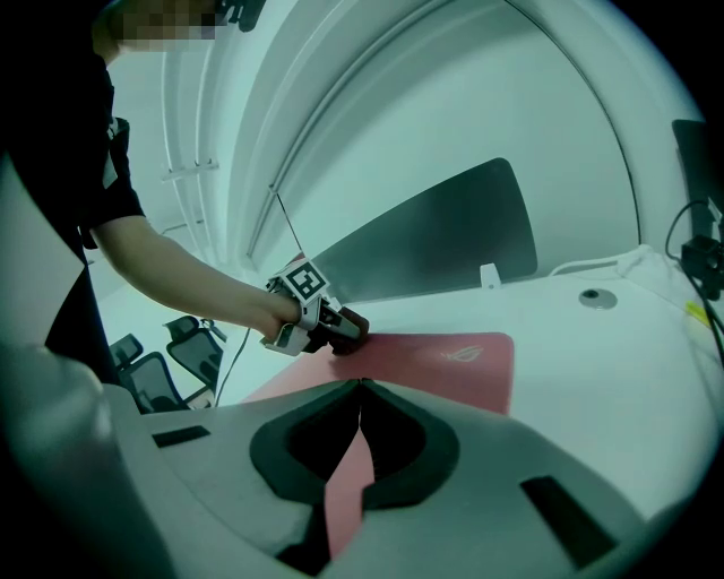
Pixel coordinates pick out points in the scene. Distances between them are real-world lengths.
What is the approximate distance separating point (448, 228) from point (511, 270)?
0.531ft

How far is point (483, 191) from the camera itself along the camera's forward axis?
25.9 cm

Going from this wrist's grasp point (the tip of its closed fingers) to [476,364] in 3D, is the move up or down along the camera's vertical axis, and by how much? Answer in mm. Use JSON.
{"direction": "down", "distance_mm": 37}

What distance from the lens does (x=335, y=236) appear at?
3.266 feet

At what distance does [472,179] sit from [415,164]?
373 millimetres

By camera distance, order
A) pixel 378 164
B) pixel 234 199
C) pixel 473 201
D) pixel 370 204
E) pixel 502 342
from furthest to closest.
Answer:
pixel 234 199 → pixel 370 204 → pixel 378 164 → pixel 473 201 → pixel 502 342

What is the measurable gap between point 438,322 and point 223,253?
344.4cm

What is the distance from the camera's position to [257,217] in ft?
5.379

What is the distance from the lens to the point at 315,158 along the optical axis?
82.8 centimetres

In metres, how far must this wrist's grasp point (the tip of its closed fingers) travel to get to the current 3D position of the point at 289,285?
0.198

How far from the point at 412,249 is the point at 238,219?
220.3cm

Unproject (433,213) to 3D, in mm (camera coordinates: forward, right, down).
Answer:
(344, 161, -175)

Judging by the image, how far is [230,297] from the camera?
0.206 m

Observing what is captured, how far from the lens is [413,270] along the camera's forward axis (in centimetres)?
44.7

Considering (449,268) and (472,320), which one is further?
(449,268)

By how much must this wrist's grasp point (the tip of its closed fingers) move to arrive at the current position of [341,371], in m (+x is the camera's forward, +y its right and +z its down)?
(0.191, -0.030, 0.093)

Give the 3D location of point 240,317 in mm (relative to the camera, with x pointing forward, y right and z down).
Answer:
(218, -176, 37)

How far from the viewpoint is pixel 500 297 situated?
0.918 ft

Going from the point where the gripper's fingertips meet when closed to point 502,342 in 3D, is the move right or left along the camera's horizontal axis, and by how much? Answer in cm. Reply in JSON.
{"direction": "right", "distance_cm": 19.6}

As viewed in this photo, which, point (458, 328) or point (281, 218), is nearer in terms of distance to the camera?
point (458, 328)

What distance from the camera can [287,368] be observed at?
39.7 centimetres

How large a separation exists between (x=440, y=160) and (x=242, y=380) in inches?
37.91

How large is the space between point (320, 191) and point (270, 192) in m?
0.653

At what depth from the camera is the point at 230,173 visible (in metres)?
1.016

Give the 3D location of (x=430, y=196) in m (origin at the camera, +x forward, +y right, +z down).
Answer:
(0.329, 0.150, -0.209)

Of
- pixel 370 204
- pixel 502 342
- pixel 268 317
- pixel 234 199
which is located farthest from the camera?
pixel 234 199

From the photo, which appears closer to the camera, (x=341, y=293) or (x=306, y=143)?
(x=341, y=293)
